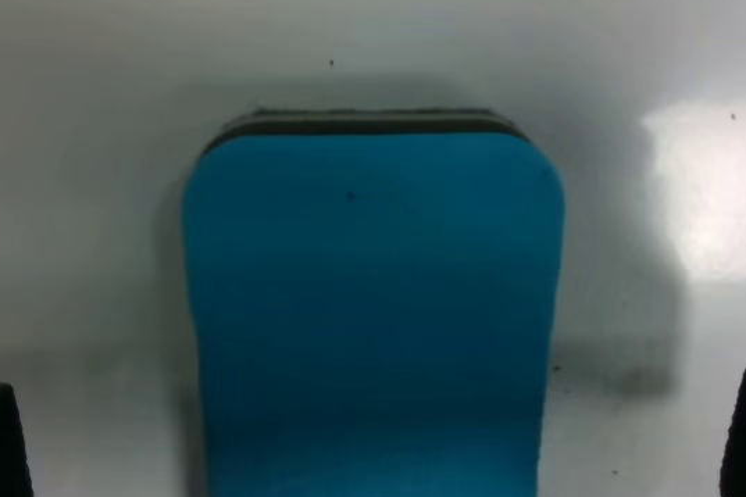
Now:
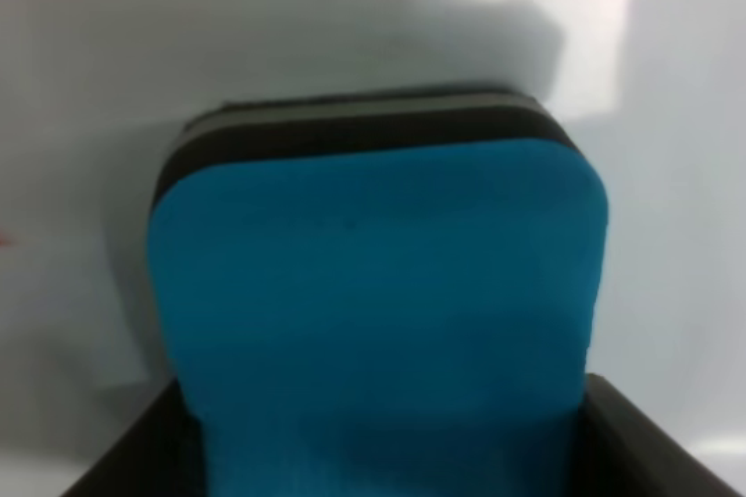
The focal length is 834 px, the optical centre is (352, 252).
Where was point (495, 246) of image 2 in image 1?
moved
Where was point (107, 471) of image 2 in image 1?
moved
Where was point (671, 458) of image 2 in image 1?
on the gripper
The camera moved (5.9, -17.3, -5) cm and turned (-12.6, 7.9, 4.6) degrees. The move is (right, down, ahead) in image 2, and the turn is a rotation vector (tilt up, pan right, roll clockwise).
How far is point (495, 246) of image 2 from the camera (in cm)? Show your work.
Same point in image 1: it moved, so can't triangulate
Depth by eye ≈ 10.8 cm
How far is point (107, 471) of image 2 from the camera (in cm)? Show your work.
Same point in image 1: it moved, so can't triangulate
Depth by eye ≈ 11.2 cm
